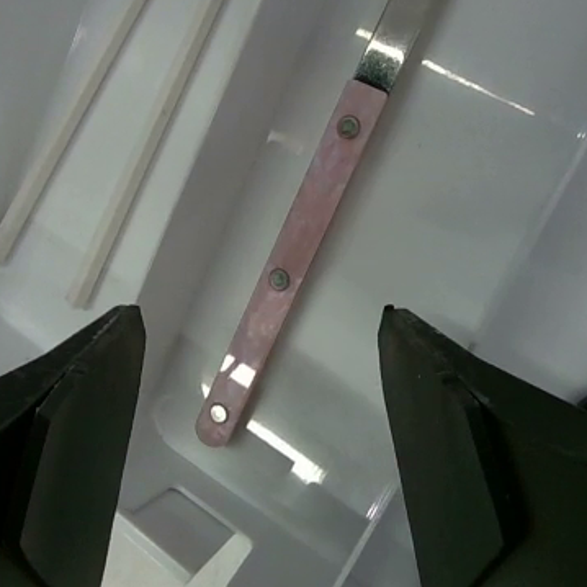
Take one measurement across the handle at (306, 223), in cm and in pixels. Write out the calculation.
Actual size ≈ 11.8 cm
Opposite edges: (207, 444), (369, 86)
Size in pixels = sqrt((369 - 207)^2 + (444 - 86)^2) = 393 px
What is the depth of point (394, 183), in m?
0.177
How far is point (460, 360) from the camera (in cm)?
10.5
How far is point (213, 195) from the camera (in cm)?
18.1
